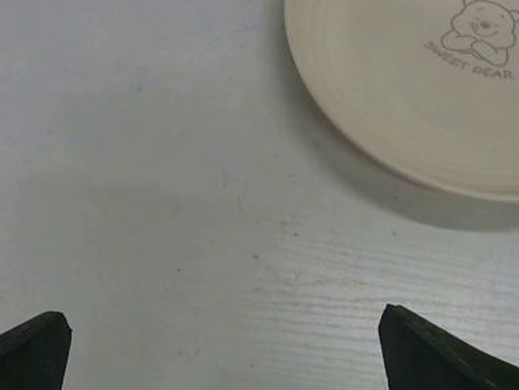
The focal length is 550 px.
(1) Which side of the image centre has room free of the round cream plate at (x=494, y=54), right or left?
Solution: left
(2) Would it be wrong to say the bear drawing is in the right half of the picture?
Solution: no
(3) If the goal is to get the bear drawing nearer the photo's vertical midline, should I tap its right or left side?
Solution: right
